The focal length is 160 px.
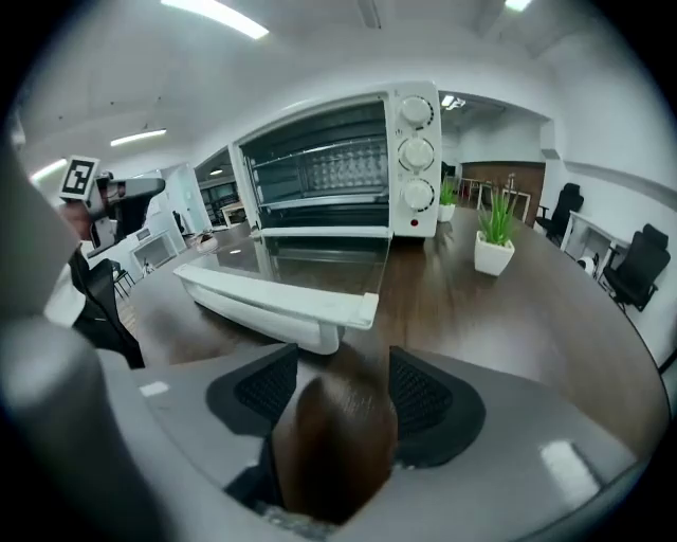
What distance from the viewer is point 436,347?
0.119 meters

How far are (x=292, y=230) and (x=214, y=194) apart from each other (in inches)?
213.66

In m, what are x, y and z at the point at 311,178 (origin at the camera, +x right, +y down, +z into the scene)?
(-0.095, -0.305, 0.492)

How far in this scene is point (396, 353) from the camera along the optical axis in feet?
0.269

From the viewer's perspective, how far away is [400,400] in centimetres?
7.5

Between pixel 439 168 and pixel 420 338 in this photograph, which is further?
pixel 439 168

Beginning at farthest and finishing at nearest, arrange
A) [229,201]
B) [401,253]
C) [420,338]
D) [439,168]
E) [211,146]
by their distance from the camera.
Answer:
1. [229,201]
2. [211,146]
3. [401,253]
4. [439,168]
5. [420,338]

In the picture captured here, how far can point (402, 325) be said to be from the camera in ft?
0.480

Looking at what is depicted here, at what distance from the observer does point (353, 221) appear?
0.318m

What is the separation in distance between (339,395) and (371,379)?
0.028m

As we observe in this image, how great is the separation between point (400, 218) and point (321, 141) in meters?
0.276

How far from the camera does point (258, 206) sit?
35.7 cm

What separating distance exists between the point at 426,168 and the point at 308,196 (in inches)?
15.29

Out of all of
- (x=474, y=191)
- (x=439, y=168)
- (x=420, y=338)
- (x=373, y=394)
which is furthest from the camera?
(x=474, y=191)

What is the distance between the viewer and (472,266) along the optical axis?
8.12 inches

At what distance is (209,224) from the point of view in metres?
4.002

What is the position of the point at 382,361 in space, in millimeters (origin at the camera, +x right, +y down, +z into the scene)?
(35, 77, 119)

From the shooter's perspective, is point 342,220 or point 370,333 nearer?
point 370,333

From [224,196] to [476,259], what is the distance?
5515 millimetres

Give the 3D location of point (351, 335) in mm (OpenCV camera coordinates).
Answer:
(11, 63, 145)

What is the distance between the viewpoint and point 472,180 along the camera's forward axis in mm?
3093

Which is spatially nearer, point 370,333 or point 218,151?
point 370,333
